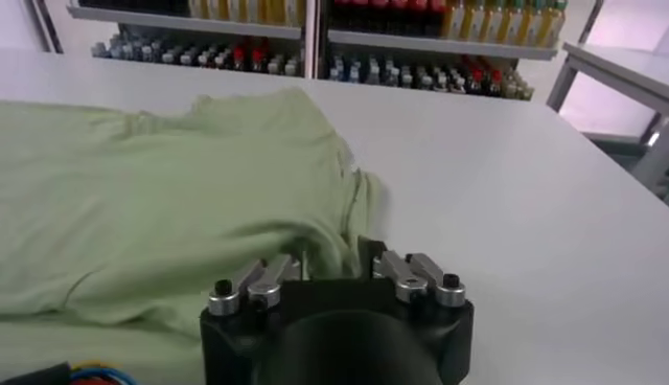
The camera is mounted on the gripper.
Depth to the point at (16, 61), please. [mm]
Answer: I'd estimate 569 millimeters.
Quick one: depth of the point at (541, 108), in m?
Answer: It's 0.605 meters away.
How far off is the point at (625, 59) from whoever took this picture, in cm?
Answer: About 101.2 centimeters.
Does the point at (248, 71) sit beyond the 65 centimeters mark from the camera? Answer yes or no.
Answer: yes
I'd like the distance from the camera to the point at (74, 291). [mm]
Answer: 242 millimeters, roughly.
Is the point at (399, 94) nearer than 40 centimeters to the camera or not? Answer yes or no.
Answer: no
